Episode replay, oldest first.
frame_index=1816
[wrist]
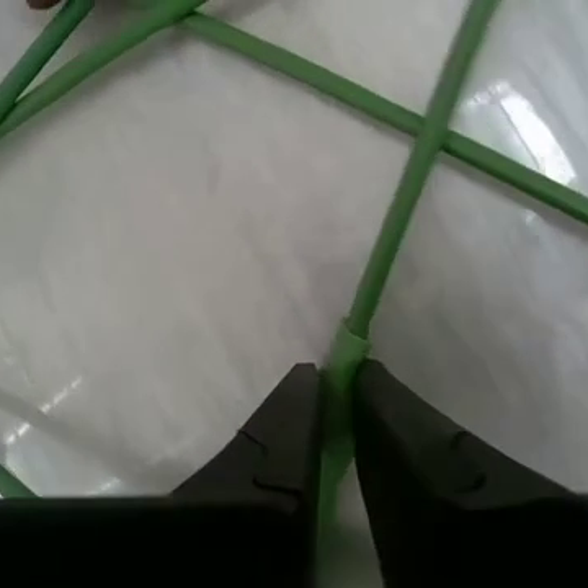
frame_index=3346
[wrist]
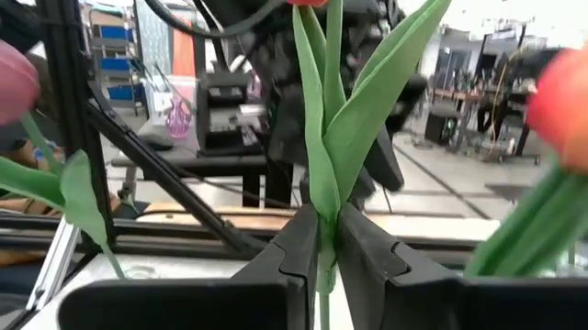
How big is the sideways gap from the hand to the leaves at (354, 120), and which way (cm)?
right by 1.0cm
